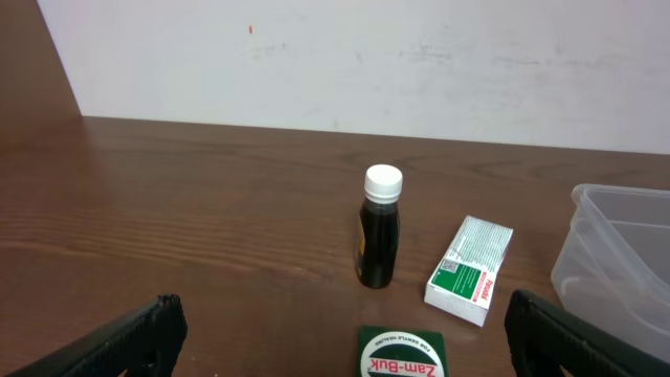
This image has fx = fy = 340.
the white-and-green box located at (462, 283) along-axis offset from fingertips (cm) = 15
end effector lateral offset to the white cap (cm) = right by 4
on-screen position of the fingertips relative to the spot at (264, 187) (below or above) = below
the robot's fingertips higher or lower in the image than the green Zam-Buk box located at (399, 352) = higher
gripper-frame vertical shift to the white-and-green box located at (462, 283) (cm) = down by 13
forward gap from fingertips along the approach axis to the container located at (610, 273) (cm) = 13
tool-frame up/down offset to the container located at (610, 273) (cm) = down by 10
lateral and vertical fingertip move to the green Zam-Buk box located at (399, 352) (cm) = right by 4 and down by 13
